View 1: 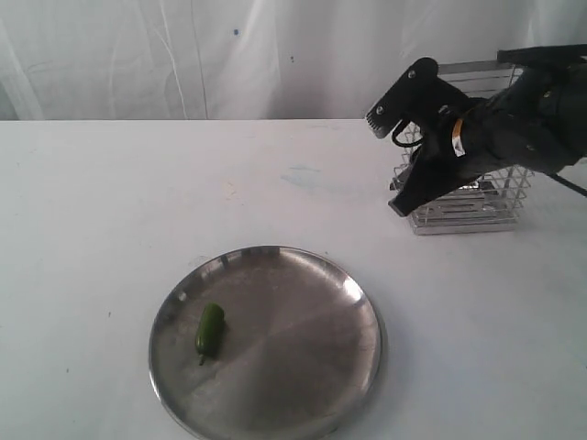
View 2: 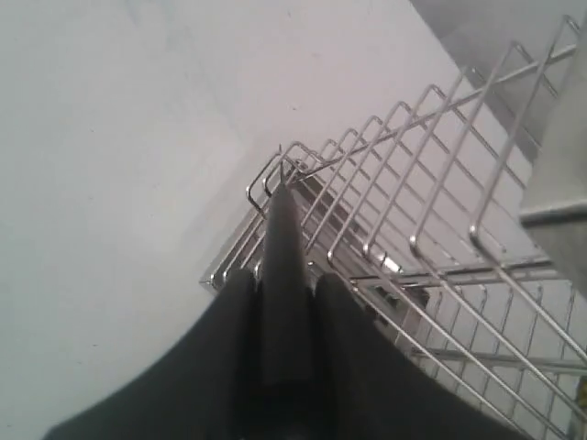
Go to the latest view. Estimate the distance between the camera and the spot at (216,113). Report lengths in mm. 300 millimetres
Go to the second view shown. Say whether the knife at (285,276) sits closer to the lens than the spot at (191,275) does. yes
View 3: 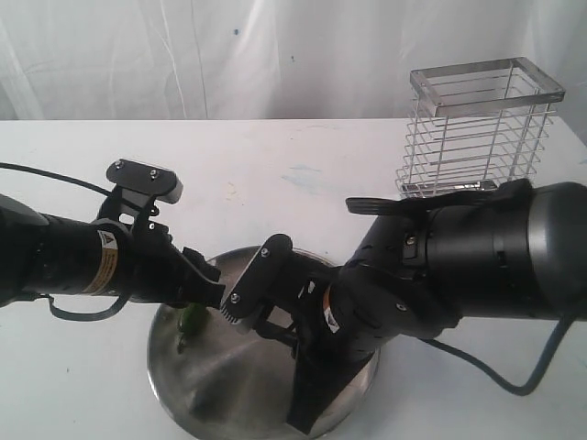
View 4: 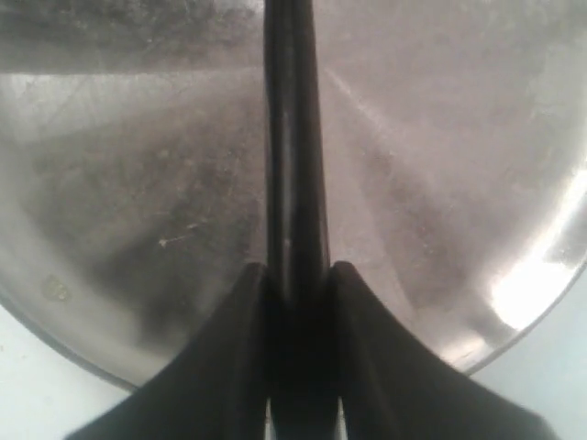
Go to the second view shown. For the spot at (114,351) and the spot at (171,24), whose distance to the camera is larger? the spot at (171,24)
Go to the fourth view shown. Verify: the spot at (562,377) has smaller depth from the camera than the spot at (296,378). no
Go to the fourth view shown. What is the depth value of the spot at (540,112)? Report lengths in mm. 188 millimetres
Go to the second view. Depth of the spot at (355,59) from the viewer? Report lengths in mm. 385 millimetres
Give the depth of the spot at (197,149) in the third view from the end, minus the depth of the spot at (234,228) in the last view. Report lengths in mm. 126 millimetres
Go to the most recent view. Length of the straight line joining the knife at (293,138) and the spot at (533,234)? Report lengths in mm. 129 millimetres
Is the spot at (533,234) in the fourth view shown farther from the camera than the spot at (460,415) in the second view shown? yes
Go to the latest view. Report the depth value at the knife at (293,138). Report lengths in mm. 111 millimetres
